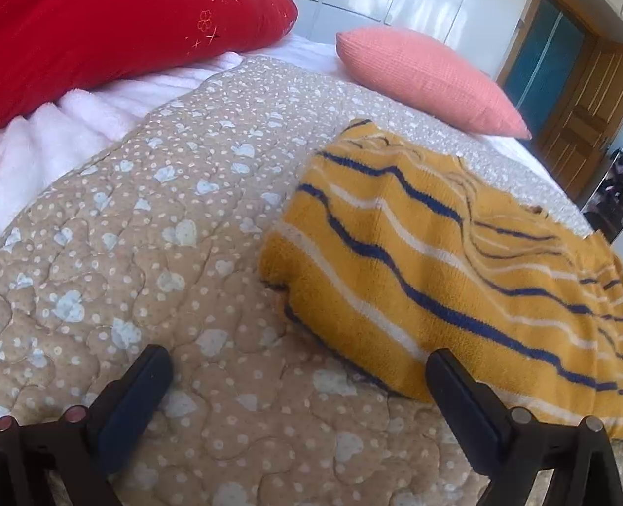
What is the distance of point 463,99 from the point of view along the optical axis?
0.450 metres

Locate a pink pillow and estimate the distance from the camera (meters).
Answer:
[426, 78], 0.440 meters

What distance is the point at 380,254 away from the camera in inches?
4.44

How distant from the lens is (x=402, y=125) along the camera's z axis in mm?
376

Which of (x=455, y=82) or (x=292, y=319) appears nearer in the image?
(x=292, y=319)

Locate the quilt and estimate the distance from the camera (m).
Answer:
(115, 276), 0.108 m

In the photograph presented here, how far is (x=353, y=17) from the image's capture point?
1.507m

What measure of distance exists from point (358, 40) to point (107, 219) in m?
0.473

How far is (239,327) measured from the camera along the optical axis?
114 millimetres

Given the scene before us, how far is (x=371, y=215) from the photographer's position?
0.119 metres

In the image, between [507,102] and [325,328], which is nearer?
[325,328]

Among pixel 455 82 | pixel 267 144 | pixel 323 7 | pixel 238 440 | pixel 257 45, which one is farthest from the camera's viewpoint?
pixel 323 7

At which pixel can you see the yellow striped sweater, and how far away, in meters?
(426, 266), 0.116 meters

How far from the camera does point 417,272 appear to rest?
0.115m

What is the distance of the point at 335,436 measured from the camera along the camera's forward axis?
0.302 feet

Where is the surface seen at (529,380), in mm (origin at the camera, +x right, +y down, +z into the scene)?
(90, 51, 92)

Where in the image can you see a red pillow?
(71, 15)

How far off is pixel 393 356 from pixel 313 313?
3.5cm

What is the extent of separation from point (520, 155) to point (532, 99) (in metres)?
2.715

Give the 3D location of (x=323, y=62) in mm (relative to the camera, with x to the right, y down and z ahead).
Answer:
(35, -474, 649)

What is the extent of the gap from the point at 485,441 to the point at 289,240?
9.6 cm
